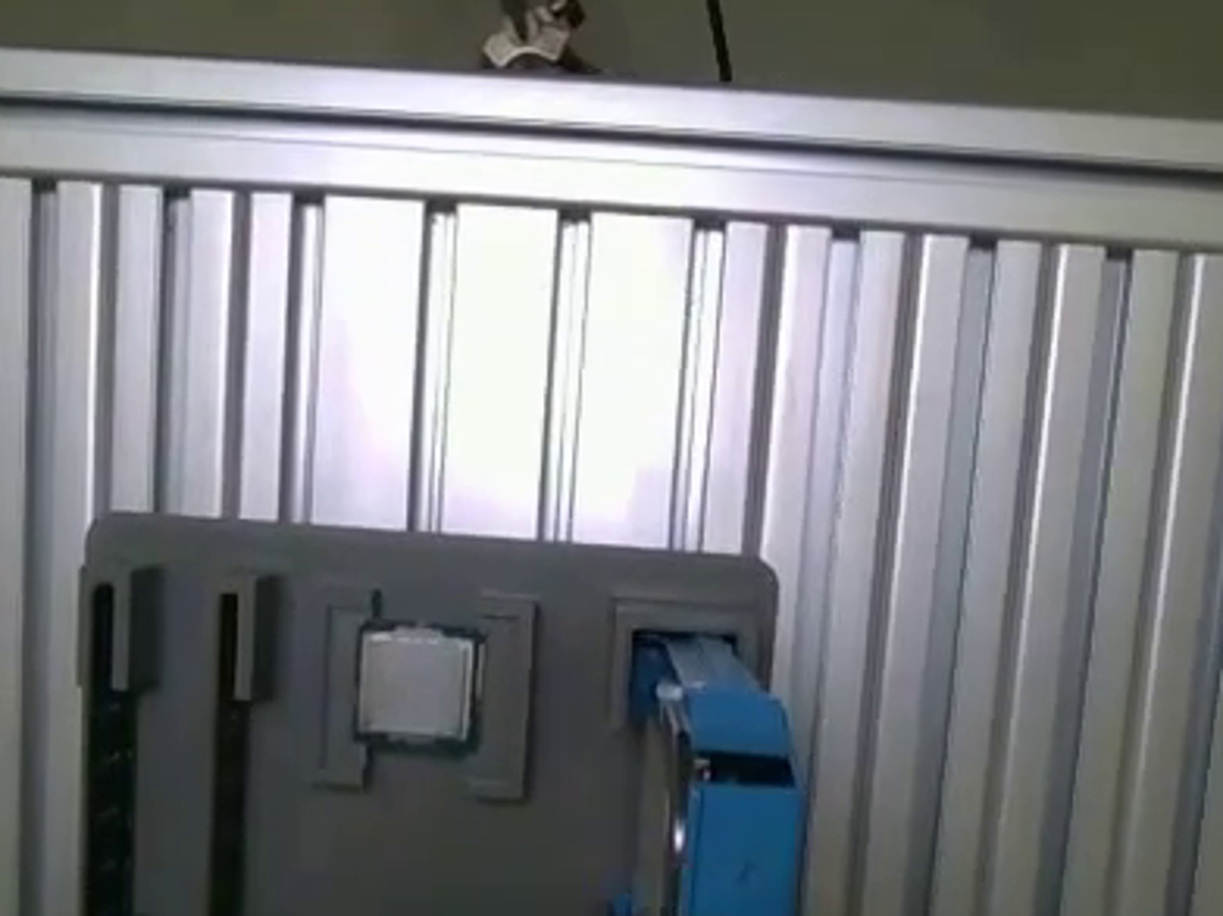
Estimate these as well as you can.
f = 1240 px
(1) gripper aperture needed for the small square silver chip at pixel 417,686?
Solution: 3 cm.
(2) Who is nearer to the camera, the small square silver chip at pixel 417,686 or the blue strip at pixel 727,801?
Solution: The blue strip.
